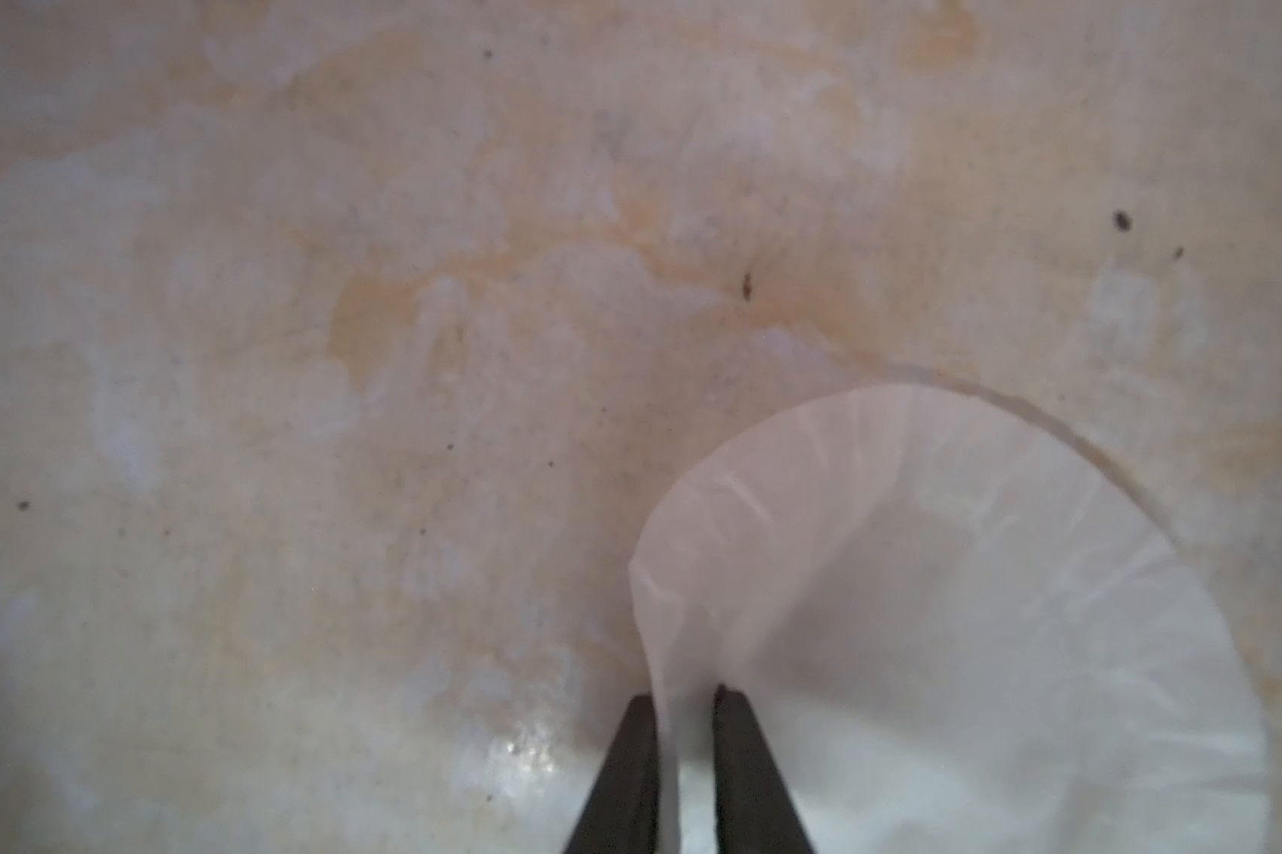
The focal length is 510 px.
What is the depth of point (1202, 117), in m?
0.088
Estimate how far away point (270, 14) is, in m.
0.091
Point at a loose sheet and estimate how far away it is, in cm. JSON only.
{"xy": [972, 653], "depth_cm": 9.2}
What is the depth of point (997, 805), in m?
0.094
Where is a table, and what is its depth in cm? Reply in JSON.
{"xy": [343, 297], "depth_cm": 9.3}
